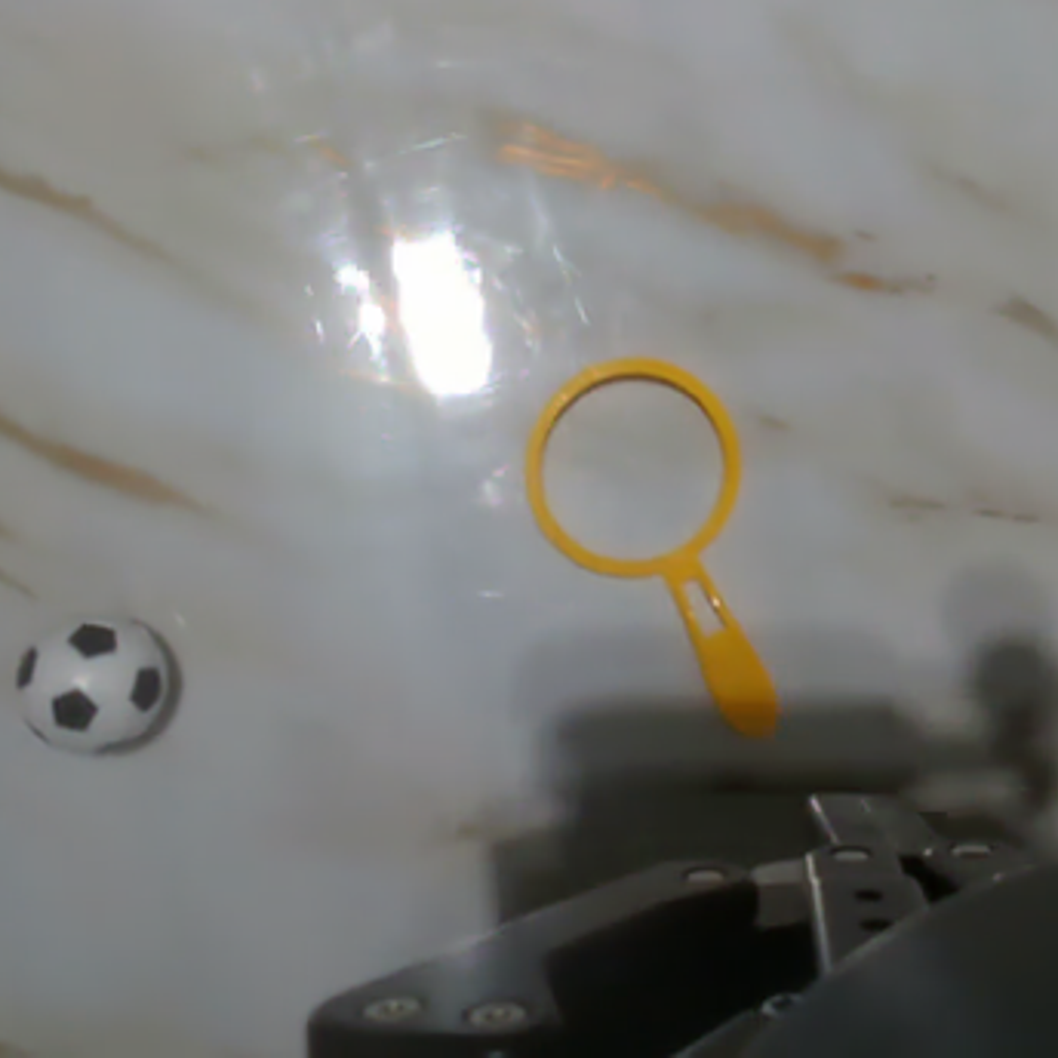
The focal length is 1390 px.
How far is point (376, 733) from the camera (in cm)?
37.8
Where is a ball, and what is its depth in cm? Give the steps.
Pixel: (93, 675)
Opposite edges: (77, 623), (115, 749)
Size in pixels = √((115 − 77)² + (749 − 623)²) = 132 px
Physical size ≈ 3.3 cm
Depth = focal length × physical size / size in pixels = 1390 × 3.3 / 132 = 34.8 cm
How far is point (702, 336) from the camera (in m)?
0.384
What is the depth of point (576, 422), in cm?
38.1
